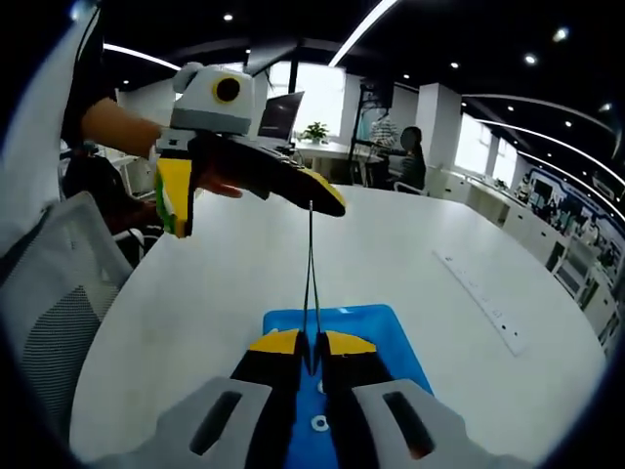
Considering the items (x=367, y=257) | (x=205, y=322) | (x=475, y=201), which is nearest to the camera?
(x=205, y=322)

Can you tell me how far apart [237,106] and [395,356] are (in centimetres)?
27.1

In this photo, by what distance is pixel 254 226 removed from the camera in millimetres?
411

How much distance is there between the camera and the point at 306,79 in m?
3.431

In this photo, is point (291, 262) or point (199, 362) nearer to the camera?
point (199, 362)

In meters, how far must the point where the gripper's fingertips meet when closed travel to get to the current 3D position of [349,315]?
0.067

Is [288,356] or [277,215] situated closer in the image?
[288,356]

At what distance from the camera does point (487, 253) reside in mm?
423

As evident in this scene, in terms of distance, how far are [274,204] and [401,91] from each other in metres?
4.995

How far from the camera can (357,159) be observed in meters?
2.114

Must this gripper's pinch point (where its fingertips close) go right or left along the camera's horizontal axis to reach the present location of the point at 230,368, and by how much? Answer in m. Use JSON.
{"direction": "left", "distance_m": 0.084}

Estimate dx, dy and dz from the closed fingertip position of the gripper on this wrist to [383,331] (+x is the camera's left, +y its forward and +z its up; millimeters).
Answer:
(-66, 58, -31)

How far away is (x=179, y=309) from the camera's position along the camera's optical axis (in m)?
0.206

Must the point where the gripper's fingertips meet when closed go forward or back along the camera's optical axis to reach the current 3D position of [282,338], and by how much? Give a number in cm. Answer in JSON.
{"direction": "back", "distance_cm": 3.2}

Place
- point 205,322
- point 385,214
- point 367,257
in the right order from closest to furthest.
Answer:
point 205,322 → point 367,257 → point 385,214

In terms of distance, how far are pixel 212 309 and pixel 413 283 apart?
29.8 cm

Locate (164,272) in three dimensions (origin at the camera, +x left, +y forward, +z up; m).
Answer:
(0.229, 0.254, -0.051)

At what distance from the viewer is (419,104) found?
11.071 feet

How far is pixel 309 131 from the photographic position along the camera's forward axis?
2.960m

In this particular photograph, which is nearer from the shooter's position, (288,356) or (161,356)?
(288,356)

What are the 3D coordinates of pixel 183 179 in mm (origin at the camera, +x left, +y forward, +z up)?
(78, 102, 35)

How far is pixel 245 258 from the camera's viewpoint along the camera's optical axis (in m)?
0.315

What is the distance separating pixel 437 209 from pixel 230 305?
2.511 feet

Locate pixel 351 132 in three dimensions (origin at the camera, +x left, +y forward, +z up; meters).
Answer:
(-0.826, 4.074, 2.343)

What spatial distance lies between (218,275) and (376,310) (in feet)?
0.712

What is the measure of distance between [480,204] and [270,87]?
454.2 cm

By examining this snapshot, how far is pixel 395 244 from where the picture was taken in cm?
40.8
